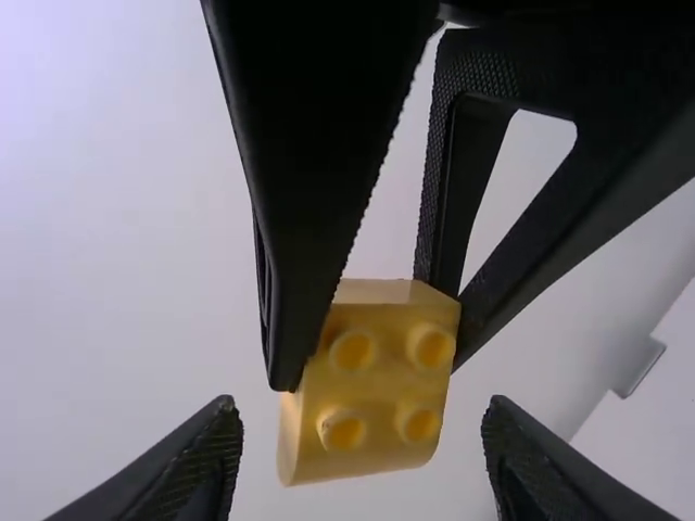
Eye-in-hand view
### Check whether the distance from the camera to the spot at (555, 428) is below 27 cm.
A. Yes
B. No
B

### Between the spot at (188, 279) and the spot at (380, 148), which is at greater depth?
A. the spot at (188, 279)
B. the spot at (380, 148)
A

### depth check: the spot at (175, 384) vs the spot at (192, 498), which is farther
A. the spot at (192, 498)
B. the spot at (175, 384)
B

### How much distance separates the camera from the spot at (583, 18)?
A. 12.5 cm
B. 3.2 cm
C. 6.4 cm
C

